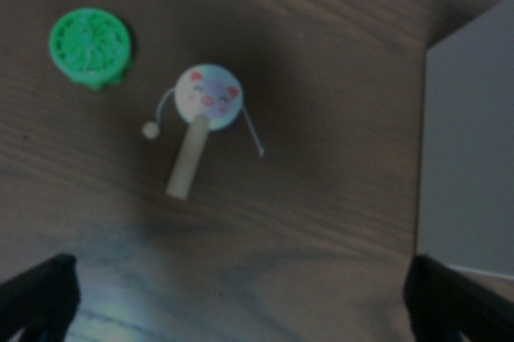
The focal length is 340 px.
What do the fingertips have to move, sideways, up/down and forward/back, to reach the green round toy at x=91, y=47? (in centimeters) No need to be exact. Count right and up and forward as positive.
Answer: (-10, 3, 16)
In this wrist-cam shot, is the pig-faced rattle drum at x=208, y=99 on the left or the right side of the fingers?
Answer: left
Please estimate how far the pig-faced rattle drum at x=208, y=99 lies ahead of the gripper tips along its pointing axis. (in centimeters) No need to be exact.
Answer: 17
